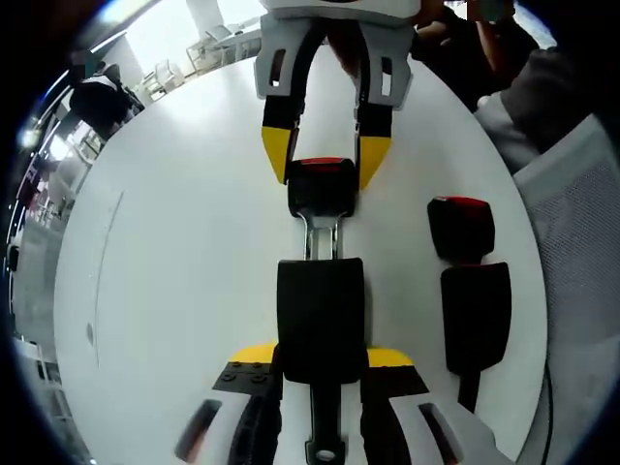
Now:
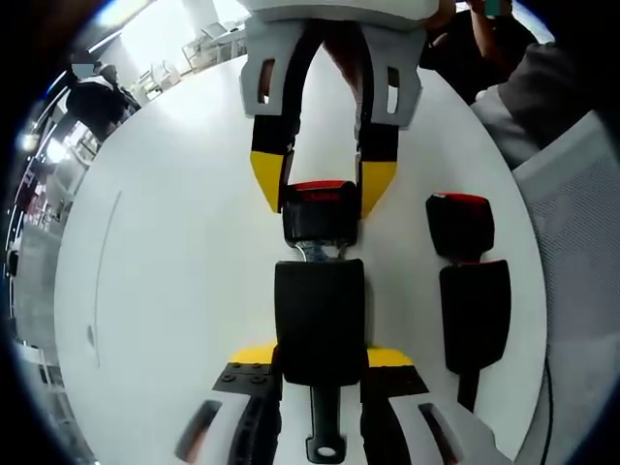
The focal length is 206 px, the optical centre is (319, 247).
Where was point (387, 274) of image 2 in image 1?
[389, 274]
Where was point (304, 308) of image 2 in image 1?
[306, 306]
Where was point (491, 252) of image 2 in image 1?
[492, 254]
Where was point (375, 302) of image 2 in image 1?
[376, 302]
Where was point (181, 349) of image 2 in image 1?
[181, 347]
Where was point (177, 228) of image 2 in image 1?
[180, 226]
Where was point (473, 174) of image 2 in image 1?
[473, 177]
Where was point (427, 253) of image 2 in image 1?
[428, 254]
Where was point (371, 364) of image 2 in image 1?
on the gripper
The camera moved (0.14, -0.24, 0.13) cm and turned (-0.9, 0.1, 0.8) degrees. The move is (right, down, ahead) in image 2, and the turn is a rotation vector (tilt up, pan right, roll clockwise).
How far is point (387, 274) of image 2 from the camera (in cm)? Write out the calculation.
Match in image 1: (389, 274)
Lens distortion: small
Corrected for the turn = (389, 274) rotated by (0.9, -0.1, -0.8) degrees = (389, 270)
Shift in y = 270 − 274 = -4 px, too small to triangulate
Depth ≈ 13.2 cm
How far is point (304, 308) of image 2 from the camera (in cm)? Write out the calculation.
Match in image 1: (306, 306)
Lens distortion: small
Corrected for the turn = (306, 306) rotated by (0.9, -0.1, -0.8) degrees = (306, 303)
Shift in y = 303 − 308 = -5 px, too small to triangulate
Depth ≈ 10.2 cm
